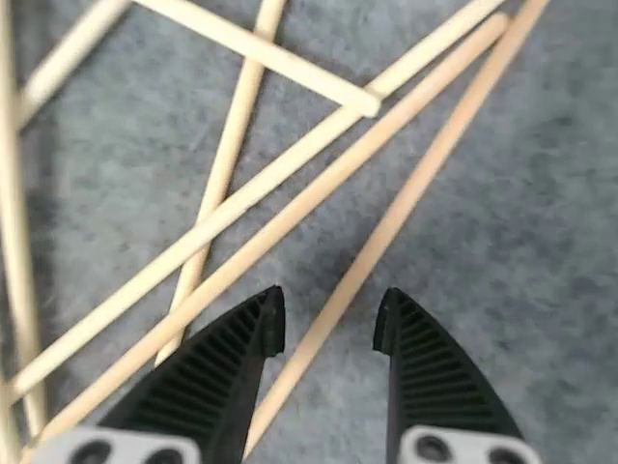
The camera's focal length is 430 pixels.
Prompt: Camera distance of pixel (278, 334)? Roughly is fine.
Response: ~120 mm

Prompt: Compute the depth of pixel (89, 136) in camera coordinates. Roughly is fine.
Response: ~124 mm

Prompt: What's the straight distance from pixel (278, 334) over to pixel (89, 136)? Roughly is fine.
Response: ~77 mm

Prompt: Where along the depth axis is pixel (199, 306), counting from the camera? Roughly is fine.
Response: ~128 mm

